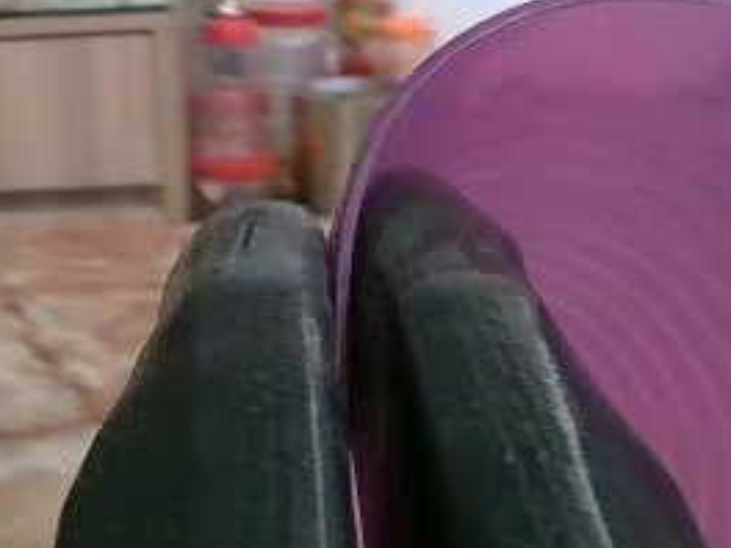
Which of the two, the surface at column 322, row 413 or the surface at column 713, row 269, is further from the camera?
=> the surface at column 713, row 269
Can you tell if the surface at column 311, row 109 is closer to the camera than the surface at column 715, row 186?
=> no
Determine whether the surface at column 400, row 278 is positioned farther from the camera than the surface at column 724, row 56.
=> no
What is the distance between the camera and the surface at column 566, row 178?
=> roughly 134 millimeters
